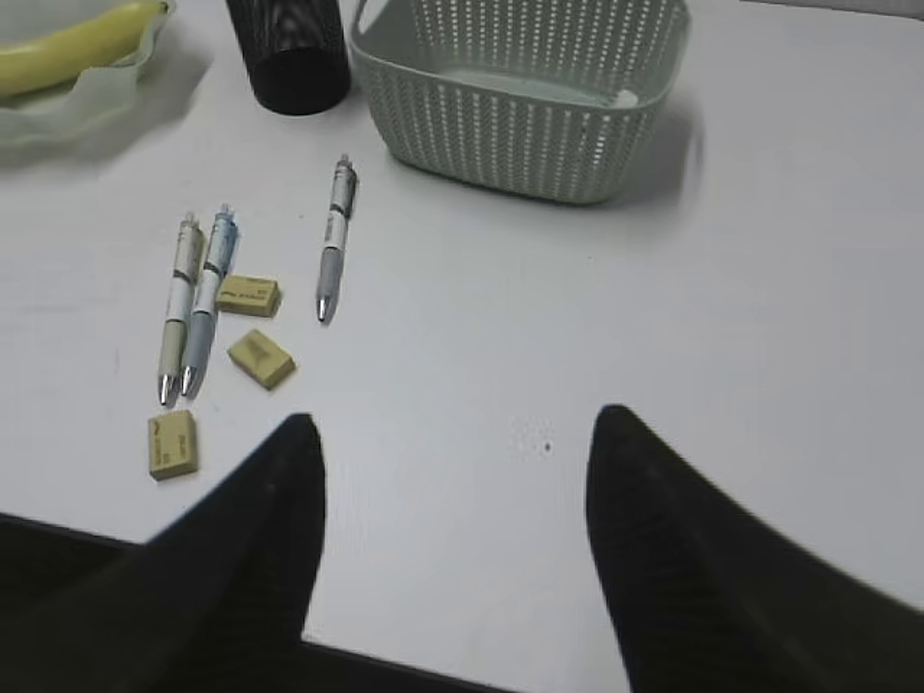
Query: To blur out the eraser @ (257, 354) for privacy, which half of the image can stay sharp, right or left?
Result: right
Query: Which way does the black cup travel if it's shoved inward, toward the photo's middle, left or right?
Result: right
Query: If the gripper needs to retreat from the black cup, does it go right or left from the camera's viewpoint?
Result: right
